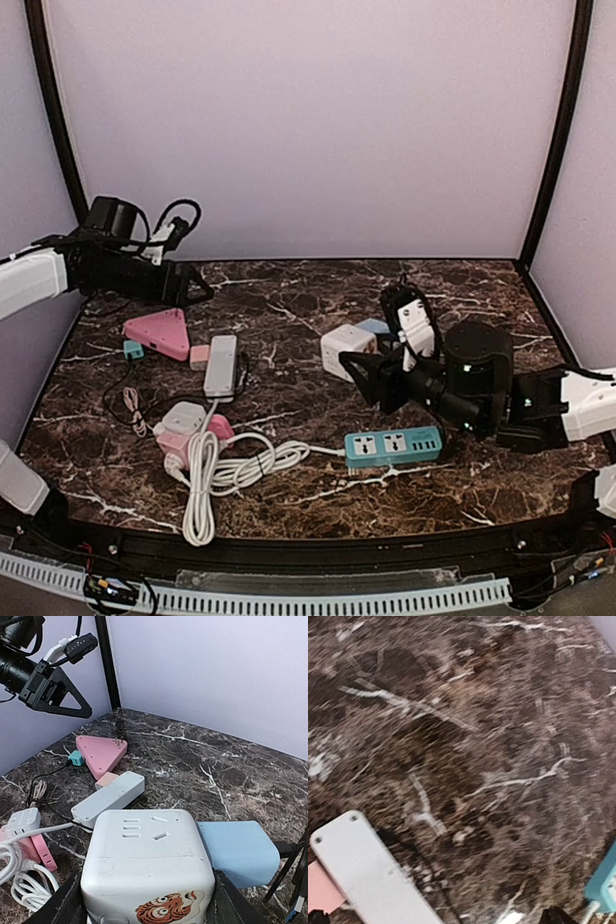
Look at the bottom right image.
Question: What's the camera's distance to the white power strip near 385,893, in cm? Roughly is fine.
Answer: 23 centimetres

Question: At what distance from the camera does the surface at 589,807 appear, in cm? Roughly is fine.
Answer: 43 centimetres

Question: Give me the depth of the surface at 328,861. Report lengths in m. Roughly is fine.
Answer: 0.22 metres

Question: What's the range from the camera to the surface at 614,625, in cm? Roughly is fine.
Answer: 69 centimetres

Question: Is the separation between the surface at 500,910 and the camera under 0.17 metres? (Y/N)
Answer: N

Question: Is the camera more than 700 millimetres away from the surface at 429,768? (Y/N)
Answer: N

